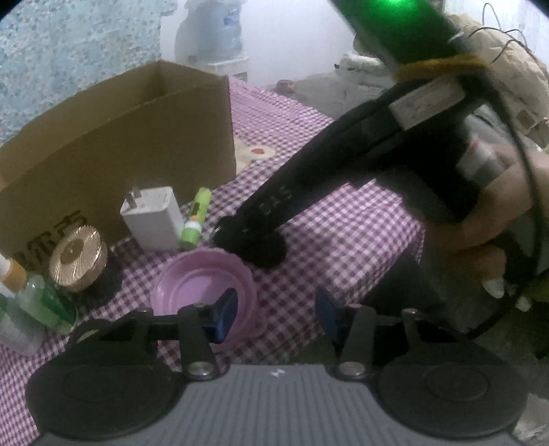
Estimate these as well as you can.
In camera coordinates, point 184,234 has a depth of 19.7 cm.
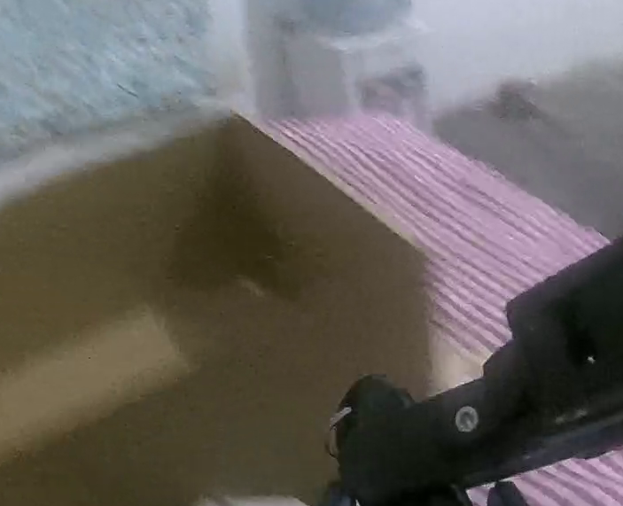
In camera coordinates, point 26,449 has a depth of 19.6 cm.
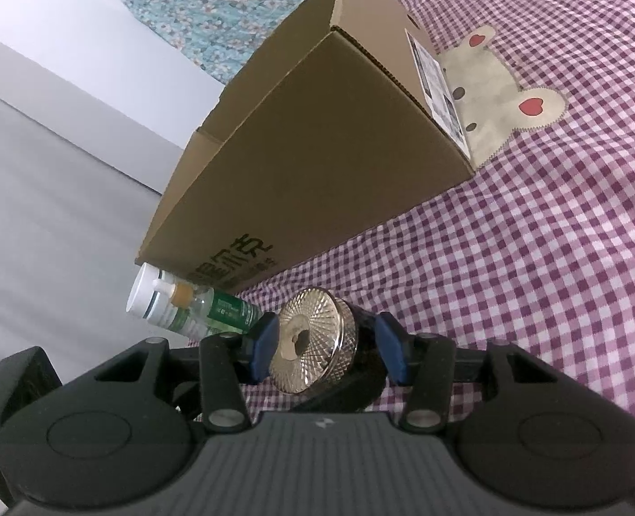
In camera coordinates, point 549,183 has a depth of 14.9 cm.
